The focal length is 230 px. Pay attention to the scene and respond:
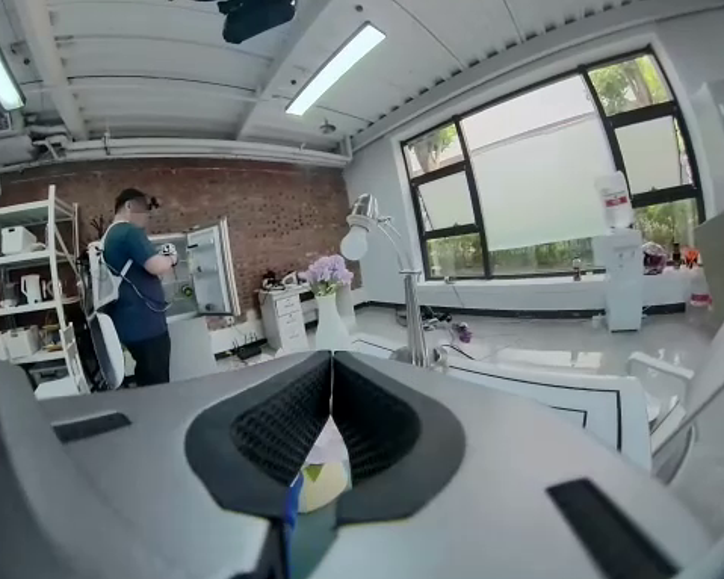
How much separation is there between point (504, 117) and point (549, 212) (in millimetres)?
1247

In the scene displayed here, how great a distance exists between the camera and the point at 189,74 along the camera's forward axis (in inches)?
44.03

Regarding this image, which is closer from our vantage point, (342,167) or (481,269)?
(481,269)

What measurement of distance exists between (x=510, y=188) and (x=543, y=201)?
417 millimetres

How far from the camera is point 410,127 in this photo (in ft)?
8.576

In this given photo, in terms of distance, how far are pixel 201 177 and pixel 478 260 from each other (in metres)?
3.700

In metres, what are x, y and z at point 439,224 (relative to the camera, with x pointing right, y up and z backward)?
(1.124, 0.901, -3.127)

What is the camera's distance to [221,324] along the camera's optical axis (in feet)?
8.161

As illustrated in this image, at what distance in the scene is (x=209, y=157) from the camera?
216.6cm

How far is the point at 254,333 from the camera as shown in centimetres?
277.4

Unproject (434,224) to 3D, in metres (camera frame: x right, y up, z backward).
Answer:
(1.071, 0.915, -3.171)

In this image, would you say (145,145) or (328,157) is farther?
(328,157)

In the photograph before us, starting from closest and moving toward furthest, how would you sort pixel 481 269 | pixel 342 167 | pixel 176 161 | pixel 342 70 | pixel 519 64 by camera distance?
pixel 342 70 → pixel 519 64 → pixel 176 161 → pixel 481 269 → pixel 342 167

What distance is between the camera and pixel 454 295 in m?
2.908

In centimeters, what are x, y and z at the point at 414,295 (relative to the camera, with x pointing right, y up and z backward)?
(12.3, -1.6, -53.6)

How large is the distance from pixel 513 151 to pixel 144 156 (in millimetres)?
4248

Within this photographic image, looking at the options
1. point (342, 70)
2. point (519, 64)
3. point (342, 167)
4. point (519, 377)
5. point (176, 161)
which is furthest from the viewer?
point (342, 167)

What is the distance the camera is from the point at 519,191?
2253 millimetres

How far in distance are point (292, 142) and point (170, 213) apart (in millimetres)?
2112

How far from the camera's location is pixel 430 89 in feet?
6.984

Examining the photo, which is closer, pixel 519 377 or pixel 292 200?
pixel 519 377

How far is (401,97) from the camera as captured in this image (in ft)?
7.407

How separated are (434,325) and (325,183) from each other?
8.893ft
